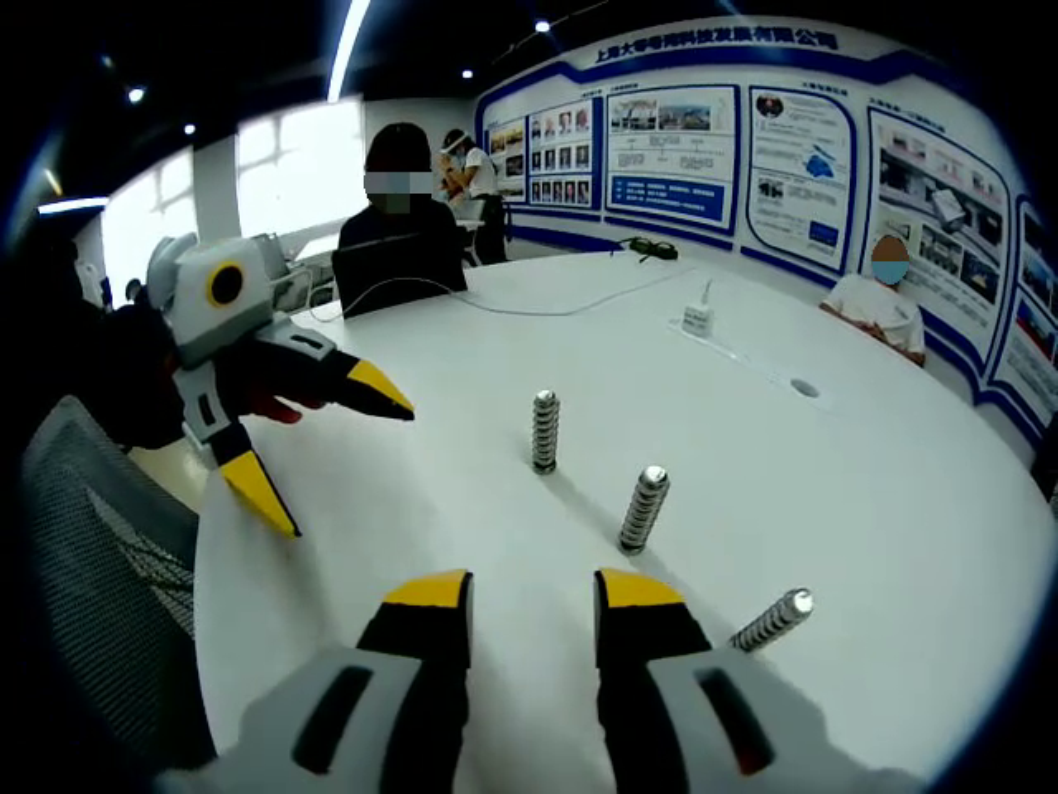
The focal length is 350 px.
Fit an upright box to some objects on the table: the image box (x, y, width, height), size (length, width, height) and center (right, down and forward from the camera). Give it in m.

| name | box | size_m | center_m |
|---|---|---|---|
| silver metal spring | [618, 465, 52, 89] | [0.014, 0.010, 0.058] | [0.056, 0.060, 0.161] |

